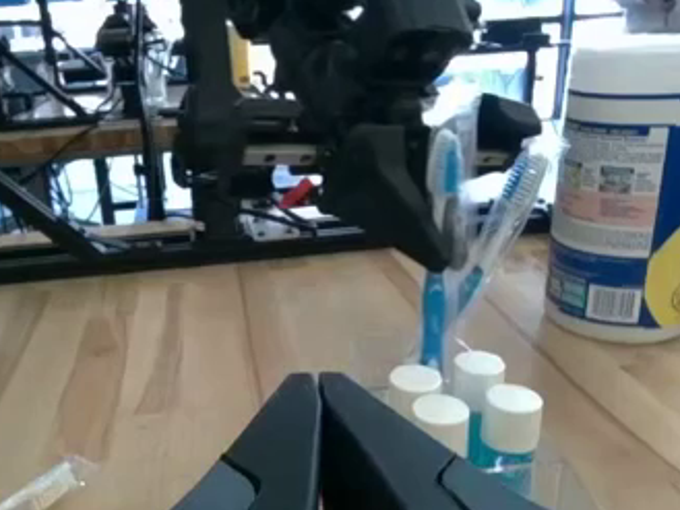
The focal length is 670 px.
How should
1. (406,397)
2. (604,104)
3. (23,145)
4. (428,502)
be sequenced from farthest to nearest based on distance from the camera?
(23,145) > (604,104) > (406,397) > (428,502)

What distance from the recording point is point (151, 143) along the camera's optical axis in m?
1.583

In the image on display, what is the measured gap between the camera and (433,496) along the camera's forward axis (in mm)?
67

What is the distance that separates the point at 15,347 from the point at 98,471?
20.4 centimetres

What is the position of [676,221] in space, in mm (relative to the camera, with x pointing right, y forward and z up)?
(227, 487, 22)

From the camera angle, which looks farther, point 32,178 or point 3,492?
point 32,178

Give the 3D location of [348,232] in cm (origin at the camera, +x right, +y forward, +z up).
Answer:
(0.6, 73.0, 2.4)

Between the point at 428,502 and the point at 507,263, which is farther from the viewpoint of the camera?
the point at 507,263

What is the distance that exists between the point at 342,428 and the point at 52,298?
611mm

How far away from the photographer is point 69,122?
167.8 cm

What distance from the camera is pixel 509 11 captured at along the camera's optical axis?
15.744 feet

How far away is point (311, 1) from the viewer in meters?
0.390

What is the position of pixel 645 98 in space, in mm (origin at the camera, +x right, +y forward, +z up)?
(195, 463, 100)

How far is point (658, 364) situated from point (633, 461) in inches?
4.85

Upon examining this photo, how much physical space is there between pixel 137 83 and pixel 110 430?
1.363m

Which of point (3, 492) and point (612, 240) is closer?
point (3, 492)

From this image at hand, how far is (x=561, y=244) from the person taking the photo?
1.751 feet

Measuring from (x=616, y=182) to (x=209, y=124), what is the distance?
340 millimetres

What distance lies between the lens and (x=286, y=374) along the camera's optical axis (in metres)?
0.484

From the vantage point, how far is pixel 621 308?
50.9 centimetres

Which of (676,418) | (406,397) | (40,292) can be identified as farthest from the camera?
(40,292)

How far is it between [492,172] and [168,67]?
1.456 metres

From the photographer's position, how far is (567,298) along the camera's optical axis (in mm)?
532
